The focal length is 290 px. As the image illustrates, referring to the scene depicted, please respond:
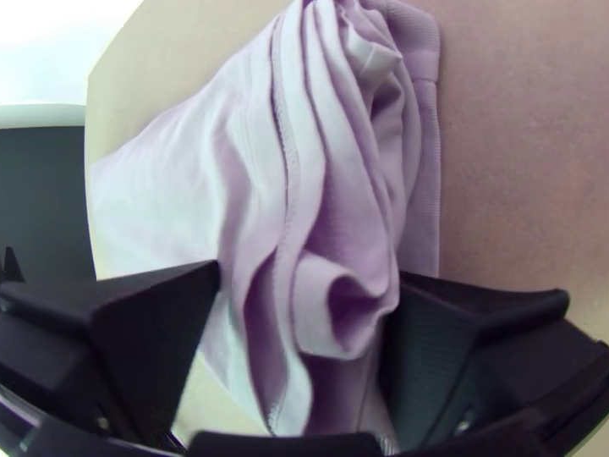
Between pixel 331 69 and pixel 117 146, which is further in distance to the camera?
pixel 117 146

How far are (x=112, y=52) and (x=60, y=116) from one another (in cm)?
92.3

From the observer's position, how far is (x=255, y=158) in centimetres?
10.1

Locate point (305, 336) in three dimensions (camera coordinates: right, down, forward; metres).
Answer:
(0.001, 0.033, 0.085)

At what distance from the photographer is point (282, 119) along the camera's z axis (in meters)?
0.090

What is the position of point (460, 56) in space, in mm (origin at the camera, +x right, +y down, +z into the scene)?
(57, -59, 79)

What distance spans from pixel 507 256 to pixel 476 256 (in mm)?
12

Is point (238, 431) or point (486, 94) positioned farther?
point (238, 431)

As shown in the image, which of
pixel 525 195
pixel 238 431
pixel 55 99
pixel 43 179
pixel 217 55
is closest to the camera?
pixel 525 195

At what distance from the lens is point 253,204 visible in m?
0.107

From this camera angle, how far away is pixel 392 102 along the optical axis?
0.088 metres

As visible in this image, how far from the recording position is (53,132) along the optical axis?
1044 mm

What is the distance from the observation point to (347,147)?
81 mm

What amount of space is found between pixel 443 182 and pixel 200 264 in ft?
0.309

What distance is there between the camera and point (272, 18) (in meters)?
0.126

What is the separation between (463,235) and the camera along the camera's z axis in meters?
0.094

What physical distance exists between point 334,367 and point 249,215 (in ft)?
0.213

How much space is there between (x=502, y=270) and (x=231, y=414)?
10.35 inches

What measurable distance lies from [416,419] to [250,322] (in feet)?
0.231

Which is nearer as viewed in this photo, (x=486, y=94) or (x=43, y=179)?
(x=486, y=94)

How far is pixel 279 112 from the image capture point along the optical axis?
0.091 metres

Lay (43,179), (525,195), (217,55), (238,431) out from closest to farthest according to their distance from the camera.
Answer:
(525,195)
(217,55)
(238,431)
(43,179)

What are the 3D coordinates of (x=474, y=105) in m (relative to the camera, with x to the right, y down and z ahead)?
(0.060, -0.040, 0.082)
